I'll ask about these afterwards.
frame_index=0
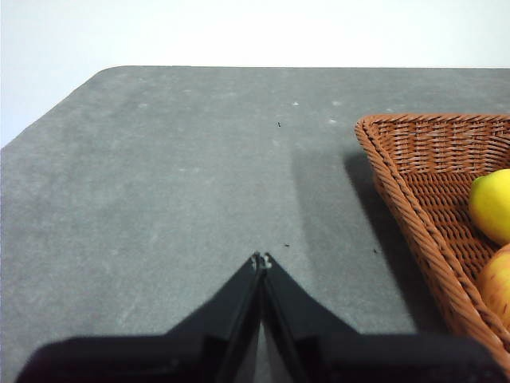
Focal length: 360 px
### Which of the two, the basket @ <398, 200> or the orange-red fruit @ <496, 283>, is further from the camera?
the basket

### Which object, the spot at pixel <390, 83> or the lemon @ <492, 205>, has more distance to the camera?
the spot at pixel <390, 83>

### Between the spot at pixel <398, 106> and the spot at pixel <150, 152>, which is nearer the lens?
the spot at pixel <150, 152>

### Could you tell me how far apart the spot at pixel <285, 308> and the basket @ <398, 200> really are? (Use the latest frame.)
approx. 189 mm

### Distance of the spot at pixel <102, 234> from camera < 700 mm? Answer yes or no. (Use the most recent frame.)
yes

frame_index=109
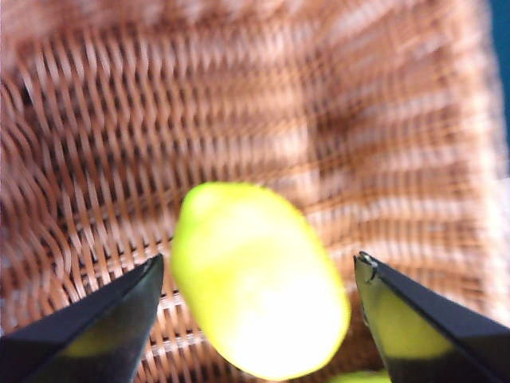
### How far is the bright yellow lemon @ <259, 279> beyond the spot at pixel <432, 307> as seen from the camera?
approx. 45 mm

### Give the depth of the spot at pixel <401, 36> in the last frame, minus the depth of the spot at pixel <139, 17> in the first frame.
-513 mm

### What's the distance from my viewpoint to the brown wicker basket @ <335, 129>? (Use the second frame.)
approx. 183 mm

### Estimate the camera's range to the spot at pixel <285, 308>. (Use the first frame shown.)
approx. 89 mm

